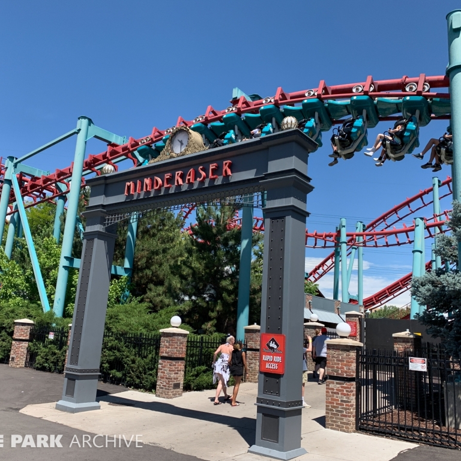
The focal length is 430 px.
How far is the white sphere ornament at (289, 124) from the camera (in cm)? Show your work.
Edge pixels: (281, 123), (298, 123)
Actual size ≈ 29.4 cm
Size in pixels = 298 - 281 = 17 px
Depth = focal length * actual size / size in pixels = 430 * 29.4 / 17 = 743.6 cm
